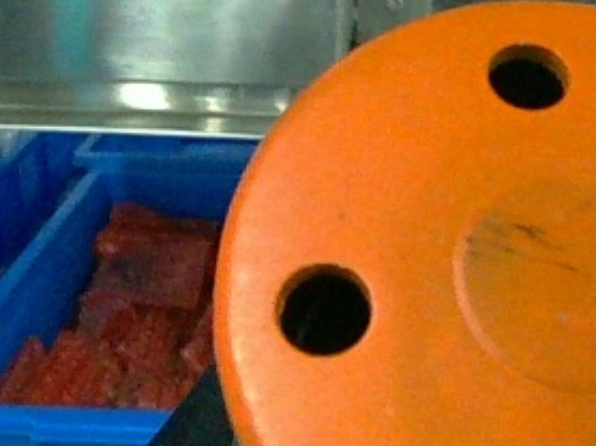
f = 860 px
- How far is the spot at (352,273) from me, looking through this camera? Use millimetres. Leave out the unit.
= 80
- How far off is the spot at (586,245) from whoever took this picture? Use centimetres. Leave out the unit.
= 7.8
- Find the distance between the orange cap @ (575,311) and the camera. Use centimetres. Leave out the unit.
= 7.7
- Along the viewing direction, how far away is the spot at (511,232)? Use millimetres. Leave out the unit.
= 80
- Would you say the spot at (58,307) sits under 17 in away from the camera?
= Nope
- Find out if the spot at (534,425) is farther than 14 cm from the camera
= Nope
